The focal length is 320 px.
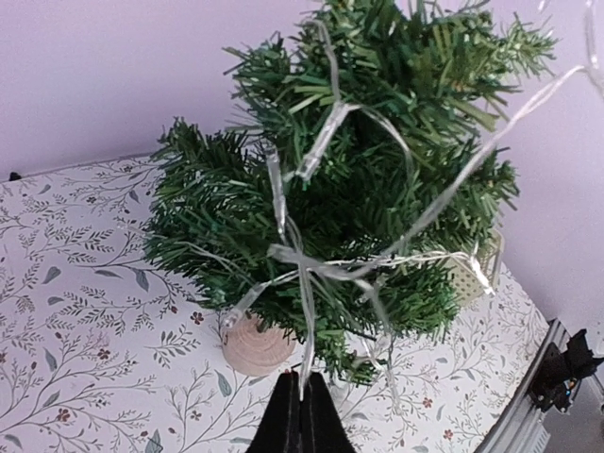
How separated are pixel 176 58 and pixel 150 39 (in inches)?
2.33

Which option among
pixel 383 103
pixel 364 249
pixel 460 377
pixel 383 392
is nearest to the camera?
pixel 383 103

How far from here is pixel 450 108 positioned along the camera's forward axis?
11.0cm

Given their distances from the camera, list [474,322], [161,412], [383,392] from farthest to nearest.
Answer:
[474,322] → [383,392] → [161,412]

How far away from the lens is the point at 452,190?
12.9 cm

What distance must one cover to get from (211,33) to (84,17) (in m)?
0.208

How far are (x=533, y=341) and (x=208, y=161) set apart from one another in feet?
2.481

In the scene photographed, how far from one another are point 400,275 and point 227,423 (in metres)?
0.272

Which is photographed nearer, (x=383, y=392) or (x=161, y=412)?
(x=161, y=412)

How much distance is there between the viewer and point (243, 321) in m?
0.350

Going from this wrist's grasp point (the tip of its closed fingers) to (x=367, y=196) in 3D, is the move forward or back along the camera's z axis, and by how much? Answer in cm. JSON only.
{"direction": "forward", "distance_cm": 4.9}

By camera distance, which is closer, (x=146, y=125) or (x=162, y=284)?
(x=162, y=284)

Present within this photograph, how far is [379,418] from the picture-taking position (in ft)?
1.192

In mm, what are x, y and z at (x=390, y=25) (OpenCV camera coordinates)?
(40, -87, 120)

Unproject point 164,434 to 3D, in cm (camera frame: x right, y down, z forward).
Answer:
(-14.5, 22.9, 27.4)

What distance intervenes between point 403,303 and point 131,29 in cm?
49.3

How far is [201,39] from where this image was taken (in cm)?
45.1

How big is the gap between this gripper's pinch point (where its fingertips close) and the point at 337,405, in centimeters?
32.7

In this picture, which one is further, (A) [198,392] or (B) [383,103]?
(A) [198,392]

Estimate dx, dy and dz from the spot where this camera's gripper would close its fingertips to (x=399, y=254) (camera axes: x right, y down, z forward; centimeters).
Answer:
(4.5, -3.7, 4.6)

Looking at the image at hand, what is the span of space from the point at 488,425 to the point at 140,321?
549mm

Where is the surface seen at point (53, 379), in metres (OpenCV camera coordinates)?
(-0.276, 0.177, 0.258)

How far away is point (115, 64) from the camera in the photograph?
400 millimetres

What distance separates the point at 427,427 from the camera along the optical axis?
0.369 m

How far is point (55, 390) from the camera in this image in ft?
0.829

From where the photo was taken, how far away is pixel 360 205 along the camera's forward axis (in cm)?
14.6

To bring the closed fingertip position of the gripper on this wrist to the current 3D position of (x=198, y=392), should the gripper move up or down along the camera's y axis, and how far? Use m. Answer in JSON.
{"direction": "down", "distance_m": 0.142}
